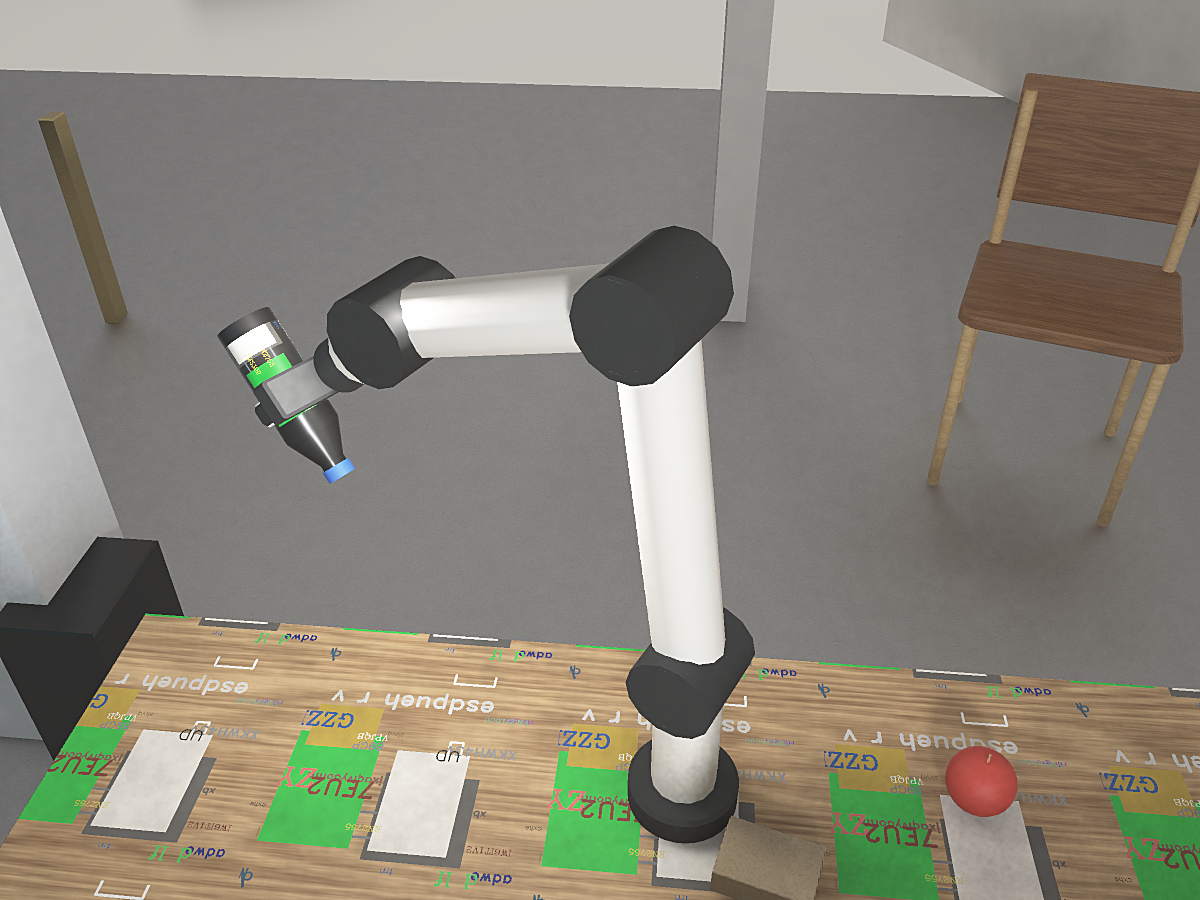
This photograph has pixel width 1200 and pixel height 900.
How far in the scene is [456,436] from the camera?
2636 mm

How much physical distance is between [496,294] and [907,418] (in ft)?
6.867

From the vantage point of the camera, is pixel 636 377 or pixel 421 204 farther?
pixel 421 204

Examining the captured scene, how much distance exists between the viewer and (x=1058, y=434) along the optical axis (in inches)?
103.62

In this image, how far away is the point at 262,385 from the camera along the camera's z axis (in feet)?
3.033

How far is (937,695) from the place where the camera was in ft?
3.787

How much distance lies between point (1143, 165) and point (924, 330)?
86.7cm

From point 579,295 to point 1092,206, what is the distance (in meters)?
2.039

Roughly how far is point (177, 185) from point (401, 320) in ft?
11.611

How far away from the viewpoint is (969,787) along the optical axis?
3.287 feet

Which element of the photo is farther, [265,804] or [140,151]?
[140,151]

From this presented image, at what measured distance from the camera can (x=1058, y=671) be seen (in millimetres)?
2006

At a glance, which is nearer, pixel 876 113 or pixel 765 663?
pixel 765 663

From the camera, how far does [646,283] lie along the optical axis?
0.687 meters

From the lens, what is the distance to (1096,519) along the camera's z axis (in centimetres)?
236.7

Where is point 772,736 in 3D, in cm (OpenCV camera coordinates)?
(18.5, 30.7, 111.0)

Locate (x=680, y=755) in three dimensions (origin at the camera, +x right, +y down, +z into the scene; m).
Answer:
(0.075, 0.284, 0.961)
